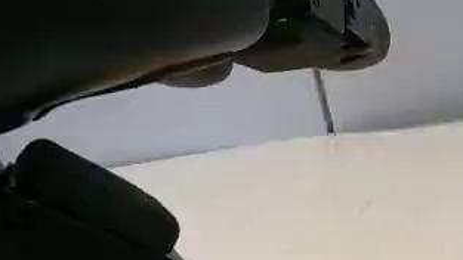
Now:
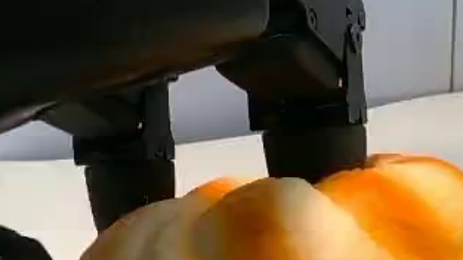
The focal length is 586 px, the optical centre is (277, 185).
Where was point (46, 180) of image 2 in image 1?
[407, 155]
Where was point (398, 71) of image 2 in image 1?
out of view
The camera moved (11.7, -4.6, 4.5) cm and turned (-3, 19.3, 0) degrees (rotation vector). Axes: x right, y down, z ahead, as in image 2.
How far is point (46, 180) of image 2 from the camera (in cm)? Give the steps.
In image 1: (407, 155)
Lens distortion: small
With the camera's turn undone = (407, 155) rotated by (3, -19.3, 0) degrees = (207, 125)
Disparity in x = 207 - 46 = 161 px
Pixels from centre = 207 - 277 = -70 px
Depth = (focal length · move right - pixels from centre · move ahead) / disparity = (586 · 11.7 - (-70) · 4.5) / 161 = (6856.2 - (-315)) / 161 = 7171.2 / 161 = 44.5 cm
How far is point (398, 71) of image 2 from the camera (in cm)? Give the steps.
In image 1: out of view, so can't triangulate
Estimated depth ≈ 48.9 cm
